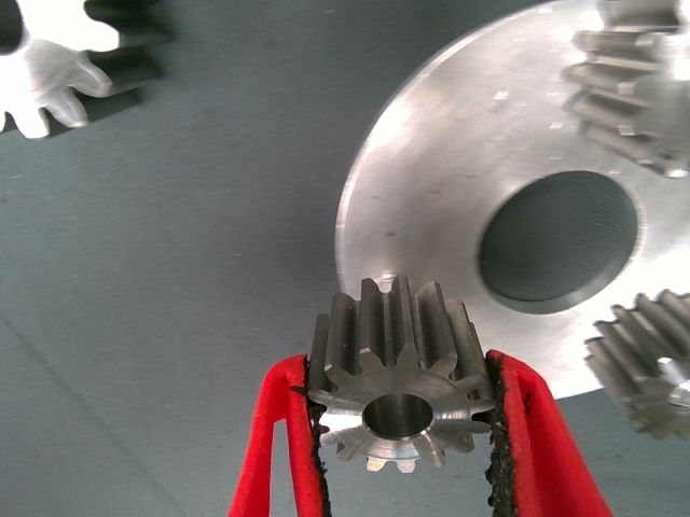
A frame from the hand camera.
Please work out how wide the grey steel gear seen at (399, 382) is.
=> Somewhere near 1.4 inches.
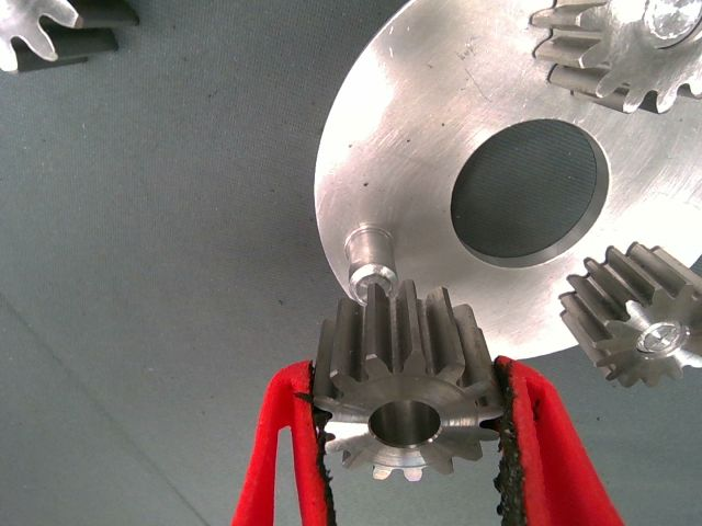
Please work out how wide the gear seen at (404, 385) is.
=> Somewhere near 1.4 inches.
